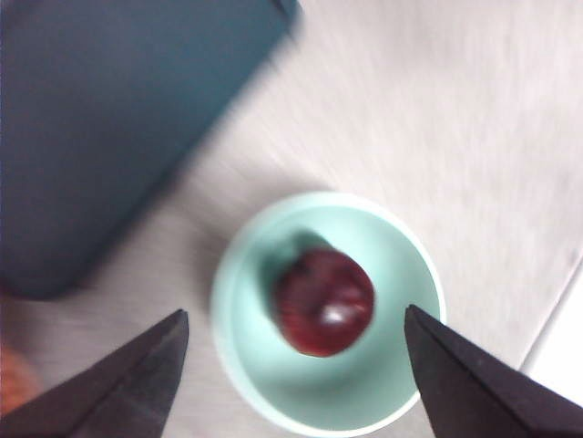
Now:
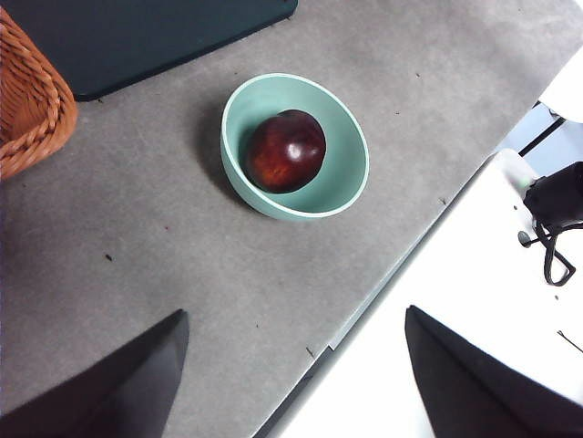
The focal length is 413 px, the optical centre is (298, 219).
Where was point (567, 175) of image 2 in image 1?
out of view
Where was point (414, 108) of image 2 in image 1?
[508, 112]
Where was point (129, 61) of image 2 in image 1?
[96, 219]
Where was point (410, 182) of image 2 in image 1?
[516, 243]
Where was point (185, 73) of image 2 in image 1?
[170, 201]
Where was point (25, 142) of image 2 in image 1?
out of view
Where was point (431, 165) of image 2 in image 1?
[547, 201]
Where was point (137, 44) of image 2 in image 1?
[99, 187]
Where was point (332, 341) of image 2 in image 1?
out of view
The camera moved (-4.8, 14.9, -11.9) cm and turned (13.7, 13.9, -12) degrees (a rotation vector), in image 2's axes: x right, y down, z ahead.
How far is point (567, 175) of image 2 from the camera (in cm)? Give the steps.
Same point in image 1: out of view, so can't triangulate
Depth by eye ≈ 44.4 cm
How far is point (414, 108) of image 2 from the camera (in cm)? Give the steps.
Same point in image 1: (508, 112)
Lens distortion: small
Without the rotation = (508, 112) rotated by (-13.7, -13.9, 12) degrees = (397, 248)
Disparity in y = 248 - 108 = 140 px
Pixels from centre = 248 - 219 = 29 px
Depth = (focal length · move down - pixels from centre · move ahead) / disparity = (413 · 14.9 - 29 · (-11.9)) / 140 = (6153.7 - (-345.1)) / 140 = 6498.8 / 140 = 46.4 cm
